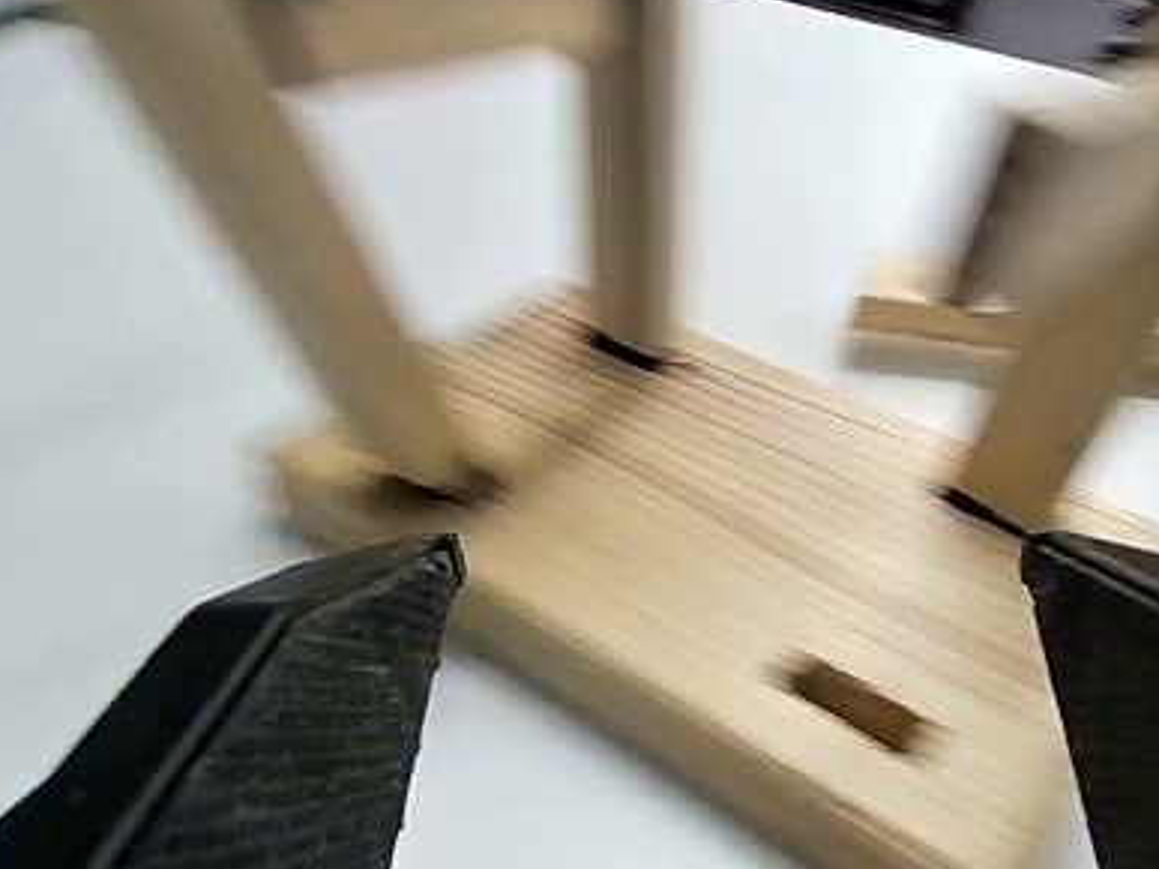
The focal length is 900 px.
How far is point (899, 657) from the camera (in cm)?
21.1
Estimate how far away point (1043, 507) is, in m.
0.25
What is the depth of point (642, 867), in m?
0.19
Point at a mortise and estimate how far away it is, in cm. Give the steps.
Location: (881, 720)
Edge pixels: (794, 666), (920, 742)
Size in pixels = sqrt((920 - 794)**2 + (742 - 666)**2) = 147 px
True size ~ 3.2 cm
Distance from the camera = focal length * true size / size in pixels = 900 * 3.2 / 147 = 19.6 cm
